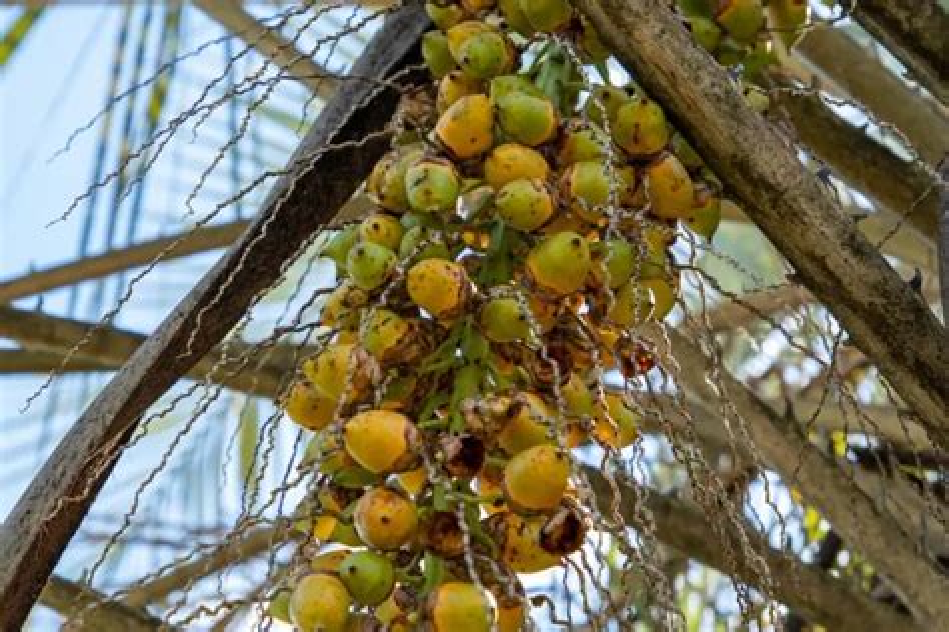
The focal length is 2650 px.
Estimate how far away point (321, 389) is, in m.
1.403
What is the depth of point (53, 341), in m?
2.069
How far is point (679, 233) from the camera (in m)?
1.523
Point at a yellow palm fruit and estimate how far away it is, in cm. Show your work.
Location: (597, 187)
Edge pixels: (561, 191), (635, 183)
Apparent size = √((635 − 561)² + (191 − 183)²) = 74 px
Real size ≈ 4.0 cm
Depth = focal length × real size ÷ apparent size = 2650 × 4.0 ÷ 74 = 143.2 cm
